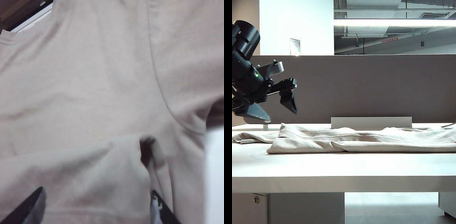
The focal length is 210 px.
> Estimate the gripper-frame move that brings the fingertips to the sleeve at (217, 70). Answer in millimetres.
90 mm to the right, 18 mm up, 108 mm forward
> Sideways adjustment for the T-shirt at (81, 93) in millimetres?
38 mm to the left
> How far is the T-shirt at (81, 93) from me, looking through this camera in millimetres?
259 mm
